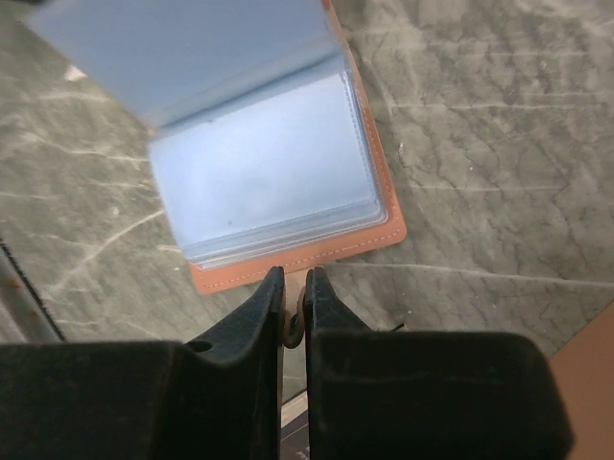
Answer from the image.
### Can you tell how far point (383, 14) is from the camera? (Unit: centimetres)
14.8 cm

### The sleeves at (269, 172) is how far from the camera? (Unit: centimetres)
15.5 cm

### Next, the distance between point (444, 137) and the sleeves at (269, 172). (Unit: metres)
0.075 m

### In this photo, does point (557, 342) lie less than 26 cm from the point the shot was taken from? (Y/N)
Y

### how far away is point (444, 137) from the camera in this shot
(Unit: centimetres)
15.8 cm

